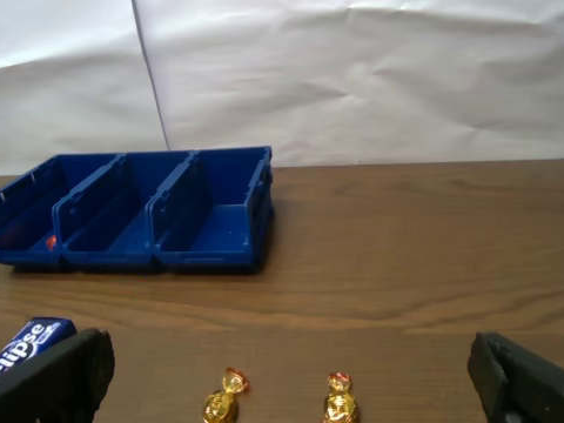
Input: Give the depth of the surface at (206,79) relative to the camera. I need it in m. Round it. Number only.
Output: 0.57
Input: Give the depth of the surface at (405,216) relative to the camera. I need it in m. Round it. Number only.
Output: 0.46
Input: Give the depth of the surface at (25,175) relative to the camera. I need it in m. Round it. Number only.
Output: 0.46
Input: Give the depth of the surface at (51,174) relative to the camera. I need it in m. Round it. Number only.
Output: 0.50
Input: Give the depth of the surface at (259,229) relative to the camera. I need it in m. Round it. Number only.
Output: 0.40
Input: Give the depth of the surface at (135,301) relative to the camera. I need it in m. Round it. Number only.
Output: 0.37
